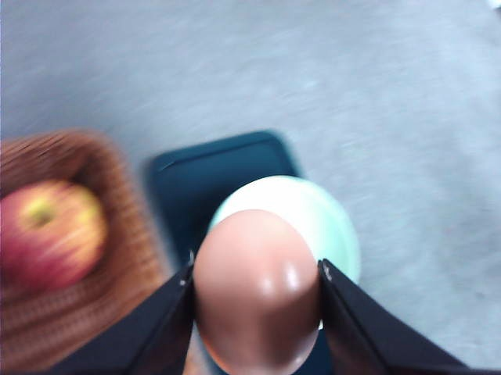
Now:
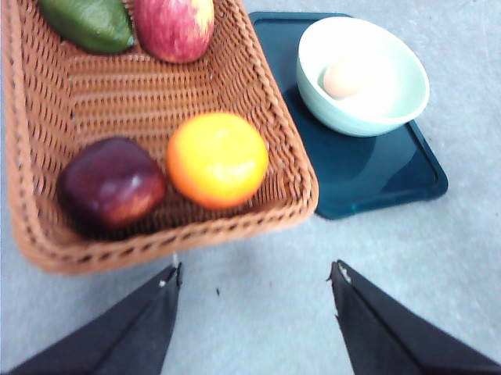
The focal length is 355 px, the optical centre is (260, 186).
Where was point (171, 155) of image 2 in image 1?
out of view
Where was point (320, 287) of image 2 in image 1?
out of view
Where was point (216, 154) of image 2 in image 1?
out of view
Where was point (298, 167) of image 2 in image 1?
out of view
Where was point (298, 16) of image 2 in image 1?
[213, 147]
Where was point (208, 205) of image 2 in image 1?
out of view
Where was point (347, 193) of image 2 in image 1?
out of view
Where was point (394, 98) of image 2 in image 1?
hidden
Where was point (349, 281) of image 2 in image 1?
on the gripper
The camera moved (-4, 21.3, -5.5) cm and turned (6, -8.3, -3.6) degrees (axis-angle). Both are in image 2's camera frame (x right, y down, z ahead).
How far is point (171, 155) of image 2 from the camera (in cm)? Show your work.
Same point in image 1: out of view, so can't triangulate
Depth ≈ 25.4 cm
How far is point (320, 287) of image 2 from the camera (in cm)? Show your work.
Same point in image 1: out of view, so can't triangulate
Depth ≈ 29.8 cm
